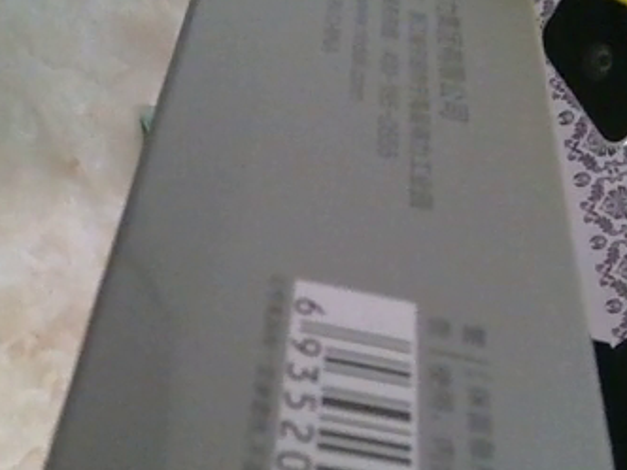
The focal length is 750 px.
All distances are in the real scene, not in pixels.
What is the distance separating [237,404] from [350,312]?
10 mm

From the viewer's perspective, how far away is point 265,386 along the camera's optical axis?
4.6 centimetres

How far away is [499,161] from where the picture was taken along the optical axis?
62 millimetres

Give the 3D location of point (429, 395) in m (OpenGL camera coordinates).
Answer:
(0.008, -0.010, -0.048)

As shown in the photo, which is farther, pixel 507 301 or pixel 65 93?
pixel 65 93

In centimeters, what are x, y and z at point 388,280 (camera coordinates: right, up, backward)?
(0.5, -0.3, -5.2)

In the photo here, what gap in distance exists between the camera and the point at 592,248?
682mm

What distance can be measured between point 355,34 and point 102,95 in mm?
318

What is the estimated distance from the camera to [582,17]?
18.8 cm

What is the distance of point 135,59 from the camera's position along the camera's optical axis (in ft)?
1.306

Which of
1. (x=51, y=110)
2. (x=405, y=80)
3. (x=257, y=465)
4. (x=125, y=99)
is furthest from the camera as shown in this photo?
(x=125, y=99)

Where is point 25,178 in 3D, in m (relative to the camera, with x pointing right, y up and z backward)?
(-0.117, 0.023, -0.303)

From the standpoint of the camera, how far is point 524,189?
0.198 ft

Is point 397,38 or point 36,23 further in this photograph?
point 36,23

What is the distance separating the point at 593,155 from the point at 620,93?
537 mm

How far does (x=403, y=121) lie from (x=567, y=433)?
1.10 inches

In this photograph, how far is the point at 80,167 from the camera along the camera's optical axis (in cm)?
33.5

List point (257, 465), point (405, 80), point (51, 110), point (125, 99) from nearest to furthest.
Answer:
point (257, 465) → point (405, 80) → point (51, 110) → point (125, 99)

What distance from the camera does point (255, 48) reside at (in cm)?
6.5

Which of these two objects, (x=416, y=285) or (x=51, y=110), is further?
(x=51, y=110)

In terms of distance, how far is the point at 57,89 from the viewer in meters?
0.336
